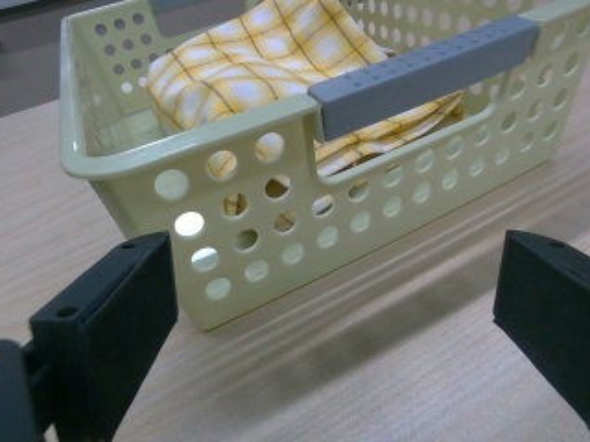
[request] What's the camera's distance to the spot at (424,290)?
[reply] ~15.3 cm
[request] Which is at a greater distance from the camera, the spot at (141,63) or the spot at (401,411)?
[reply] The spot at (141,63)
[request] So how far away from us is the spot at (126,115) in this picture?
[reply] ~34.6 cm
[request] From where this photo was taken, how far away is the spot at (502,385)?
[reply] ~12.1 cm
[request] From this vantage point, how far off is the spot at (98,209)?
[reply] ~24.3 cm
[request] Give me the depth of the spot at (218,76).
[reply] ~22.5 cm
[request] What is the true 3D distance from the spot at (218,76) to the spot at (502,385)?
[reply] ~19.9 cm
